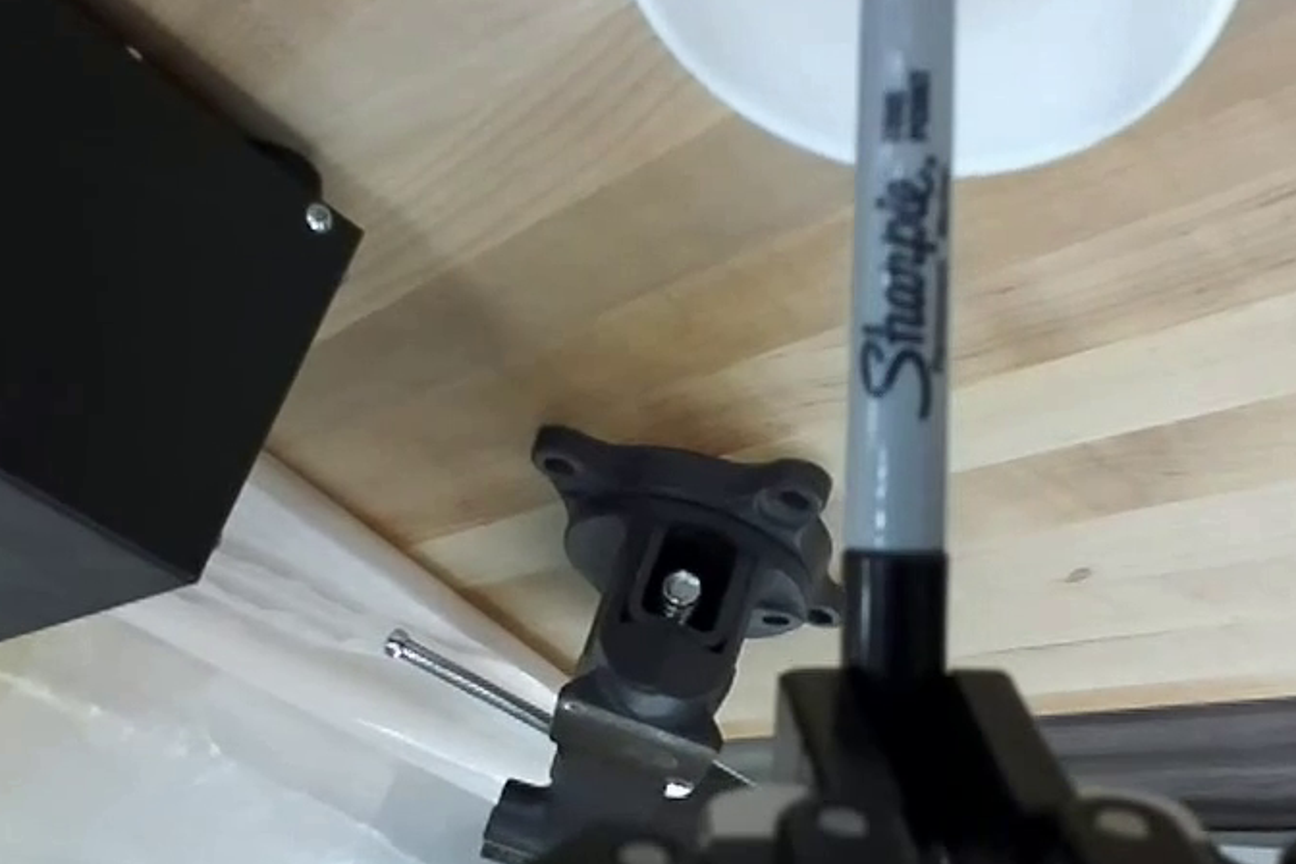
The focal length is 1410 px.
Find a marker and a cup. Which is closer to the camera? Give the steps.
Marker: at (899, 336), depth ≈ 15.9 cm
Cup: at (1084, 39), depth ≈ 21.0 cm
Comparison: 15.9 < 21.0
Answer: marker
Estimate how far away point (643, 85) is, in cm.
38.6
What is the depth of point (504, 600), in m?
0.740
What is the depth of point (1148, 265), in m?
0.390
